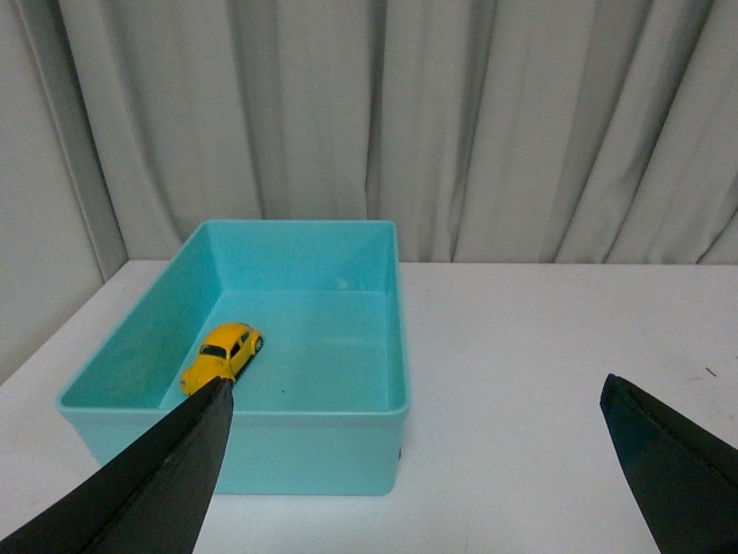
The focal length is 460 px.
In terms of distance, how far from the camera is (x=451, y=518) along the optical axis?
0.34 metres

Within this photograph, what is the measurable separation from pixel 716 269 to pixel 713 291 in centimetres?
7.1

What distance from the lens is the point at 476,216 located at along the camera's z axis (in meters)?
0.62

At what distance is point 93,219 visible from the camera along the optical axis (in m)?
0.60

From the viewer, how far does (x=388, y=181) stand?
591 mm

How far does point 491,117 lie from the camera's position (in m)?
0.55

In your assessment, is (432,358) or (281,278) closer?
(432,358)

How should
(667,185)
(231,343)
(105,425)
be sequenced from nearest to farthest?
(105,425)
(231,343)
(667,185)

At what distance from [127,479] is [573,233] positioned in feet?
2.18

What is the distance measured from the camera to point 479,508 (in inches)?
13.85

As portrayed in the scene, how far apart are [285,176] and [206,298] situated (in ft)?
0.61

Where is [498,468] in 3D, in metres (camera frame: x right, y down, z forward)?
(0.108, 0.153, 0.381)

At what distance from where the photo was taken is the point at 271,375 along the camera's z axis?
470 millimetres

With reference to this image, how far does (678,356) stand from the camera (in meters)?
0.51

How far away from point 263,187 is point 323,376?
0.28 metres

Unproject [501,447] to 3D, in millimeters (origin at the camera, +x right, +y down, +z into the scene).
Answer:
(115, 142, 399)

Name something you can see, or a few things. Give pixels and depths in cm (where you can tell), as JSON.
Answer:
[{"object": "turquoise bin", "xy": [345, 249]}, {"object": "yellow beetle toy", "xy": [223, 356], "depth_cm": 43.2}]

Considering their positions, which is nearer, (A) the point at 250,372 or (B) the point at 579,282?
(A) the point at 250,372
